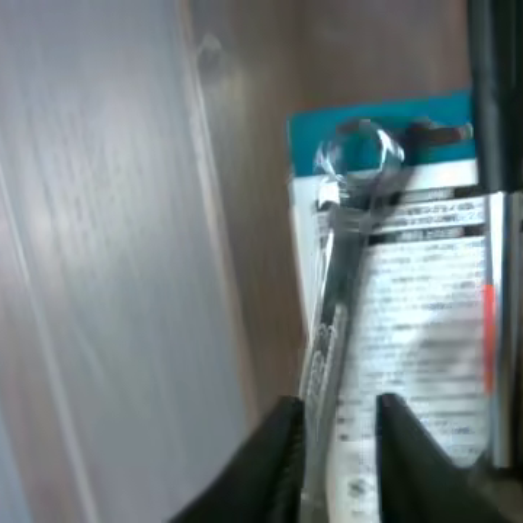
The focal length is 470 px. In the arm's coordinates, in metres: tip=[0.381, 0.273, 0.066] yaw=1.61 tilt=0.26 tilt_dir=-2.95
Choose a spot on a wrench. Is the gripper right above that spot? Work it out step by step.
Wrench: pixel (336, 276)
Going straight down, the gripper lands at: (338, 348)
Gap right in the picture: about 0.000 m
Gap up in the picture: about 0.022 m
Picture right, in the arm's axes = (cos(yaw), sin(yaw)) = (cos(1.61), sin(1.61)) = (-0.039, 0.999)
Picture up, in the arm's axes = (-sin(yaw), cos(yaw)) = (-0.999, -0.039)
Move = gap right * picture right + gap up * picture up = 0.000 * (-0.039, 0.999) + 0.022 * (-0.999, -0.039) = (-0.022, -0.001) m
Goal = tip + move = (0.381, 0.273) + (-0.022, -0.001) = (0.359, 0.272) m
Distance to move = sqrt((-0.022)^2 + (-0.001)^2) = 0.022 m
Lined up (within 0.02 m)? 0.022 >= 0.02, so no
